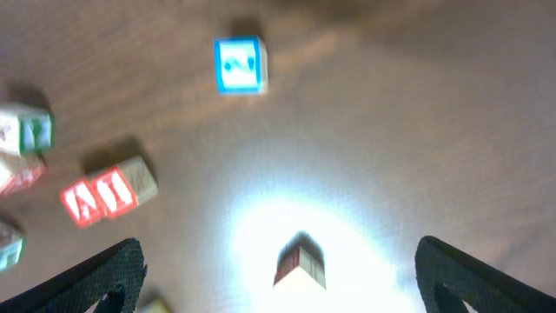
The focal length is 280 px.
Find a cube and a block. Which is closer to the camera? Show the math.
Cube: pixel (240, 51), depth ≈ 17.7 cm
Block: pixel (26, 121), depth ≈ 21.7 cm
Depths: 17.7 < 21.7
Closer: cube
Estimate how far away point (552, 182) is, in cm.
19.9
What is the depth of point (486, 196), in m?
0.21
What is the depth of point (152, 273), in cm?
26.1
